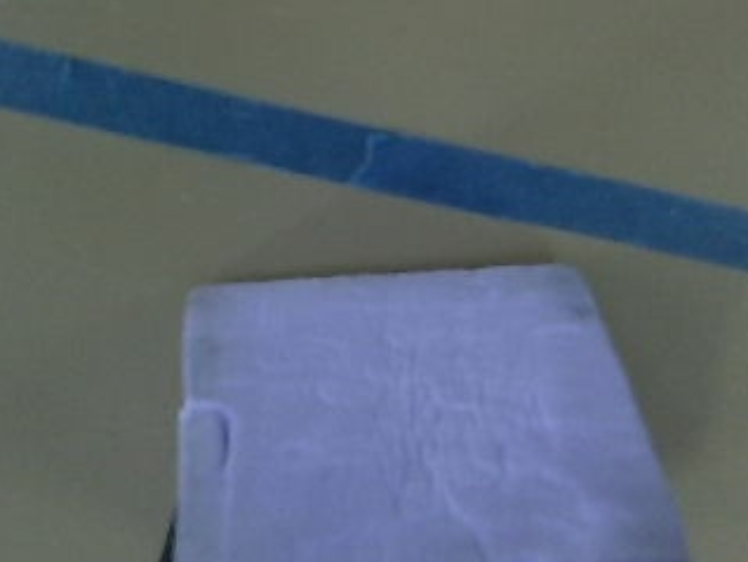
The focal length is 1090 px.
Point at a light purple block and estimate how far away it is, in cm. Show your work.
Pixel: (431, 520)
Opposite edges: (179, 490), (669, 490)
Apparent size = 669 - 179 = 490 px
Physical size: about 5.5 cm
Distance from the camera = focal length * physical size / apparent size = 1090 * 5.5 / 490 = 12.2 cm
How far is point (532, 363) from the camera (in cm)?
14.3
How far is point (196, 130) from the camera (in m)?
0.156
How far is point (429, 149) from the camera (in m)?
0.160
